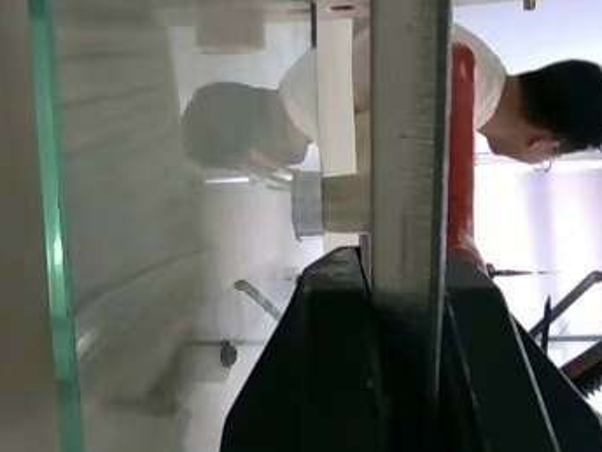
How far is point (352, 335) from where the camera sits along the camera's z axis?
6.9 centimetres

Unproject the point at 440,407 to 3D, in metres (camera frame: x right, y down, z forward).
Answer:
(0.013, 0.017, 0.064)

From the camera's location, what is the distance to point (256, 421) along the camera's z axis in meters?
0.065

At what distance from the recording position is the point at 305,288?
0.256 feet

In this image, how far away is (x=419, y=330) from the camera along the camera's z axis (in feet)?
0.215

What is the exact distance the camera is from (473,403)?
6.0 centimetres

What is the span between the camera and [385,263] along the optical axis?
6.8 centimetres

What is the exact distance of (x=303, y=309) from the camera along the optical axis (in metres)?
0.075

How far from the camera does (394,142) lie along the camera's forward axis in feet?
0.209

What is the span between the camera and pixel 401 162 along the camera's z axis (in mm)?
64
